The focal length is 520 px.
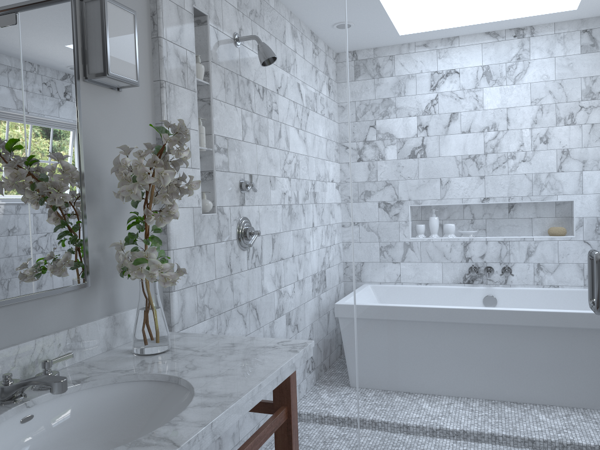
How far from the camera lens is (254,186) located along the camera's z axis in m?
5.33

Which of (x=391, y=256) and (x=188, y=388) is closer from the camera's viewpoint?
(x=188, y=388)

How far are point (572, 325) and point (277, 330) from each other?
8.30 feet

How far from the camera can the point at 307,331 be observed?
16.9 ft

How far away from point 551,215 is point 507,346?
1779mm

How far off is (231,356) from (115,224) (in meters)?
0.61

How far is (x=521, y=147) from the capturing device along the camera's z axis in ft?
18.7

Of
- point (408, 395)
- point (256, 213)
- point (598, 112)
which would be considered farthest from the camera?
point (598, 112)

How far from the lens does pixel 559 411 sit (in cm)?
411

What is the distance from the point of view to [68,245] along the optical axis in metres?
1.54

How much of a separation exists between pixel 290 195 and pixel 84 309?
4024mm

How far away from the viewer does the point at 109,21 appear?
1634 millimetres

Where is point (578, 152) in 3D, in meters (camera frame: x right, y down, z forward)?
(2.95, -0.77, 5.51)

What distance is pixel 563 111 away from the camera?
5.70 metres

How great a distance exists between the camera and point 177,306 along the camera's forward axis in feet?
6.67

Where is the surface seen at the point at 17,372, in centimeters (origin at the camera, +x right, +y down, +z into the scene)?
(-75, 39, 137)

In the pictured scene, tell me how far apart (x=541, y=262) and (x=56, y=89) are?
493cm

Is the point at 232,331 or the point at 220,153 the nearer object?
the point at 232,331

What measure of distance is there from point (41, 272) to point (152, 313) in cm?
35

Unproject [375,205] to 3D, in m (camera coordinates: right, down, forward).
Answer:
(0.89, -0.22, 6.08)

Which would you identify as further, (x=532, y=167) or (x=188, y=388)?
(x=532, y=167)

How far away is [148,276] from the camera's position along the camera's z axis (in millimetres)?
1529

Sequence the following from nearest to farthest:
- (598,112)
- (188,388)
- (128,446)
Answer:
(128,446) < (188,388) < (598,112)
